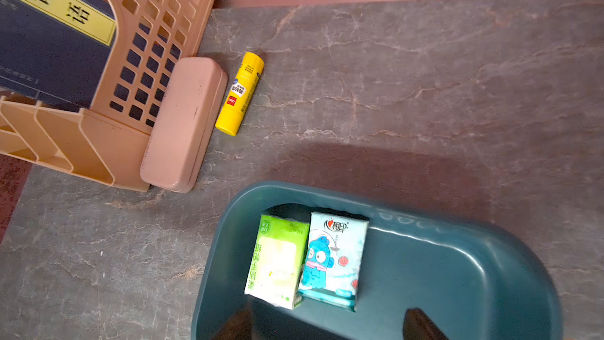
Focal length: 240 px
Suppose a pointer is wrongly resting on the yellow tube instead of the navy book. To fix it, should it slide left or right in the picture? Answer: left
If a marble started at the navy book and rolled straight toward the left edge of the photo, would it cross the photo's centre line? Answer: no
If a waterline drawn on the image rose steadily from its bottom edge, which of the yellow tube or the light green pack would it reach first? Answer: the light green pack
